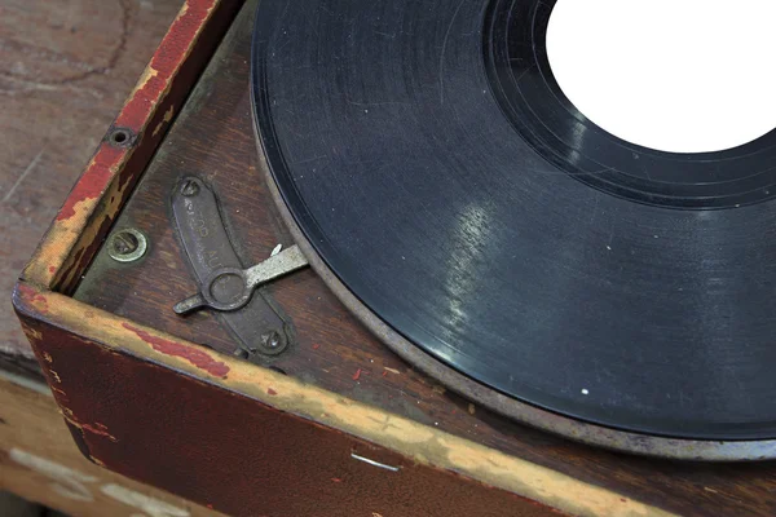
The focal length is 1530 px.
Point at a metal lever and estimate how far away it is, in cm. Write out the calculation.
Location: (247, 282)
Edge pixels: (175, 310), (303, 255)
Apparent span = sqrt((303 - 175)^2 + (310 - 255)^2) = 139 px
Actual span: about 4.1 cm
Depth = focal length * actual span / apparent span = 1530 * 4.1 / 139 = 45.1 cm
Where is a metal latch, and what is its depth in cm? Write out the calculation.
Location: (230, 274)
Edge pixels: (177, 186), (278, 353)
Apparent span = sqrt((278 - 177)^2 + (353 - 186)^2) = 195 px
Actual span: about 5.7 cm
Depth = focal length * actual span / apparent span = 1530 * 5.7 / 195 = 44.7 cm
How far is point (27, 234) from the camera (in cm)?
52.7
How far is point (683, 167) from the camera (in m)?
0.446
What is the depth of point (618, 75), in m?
0.477
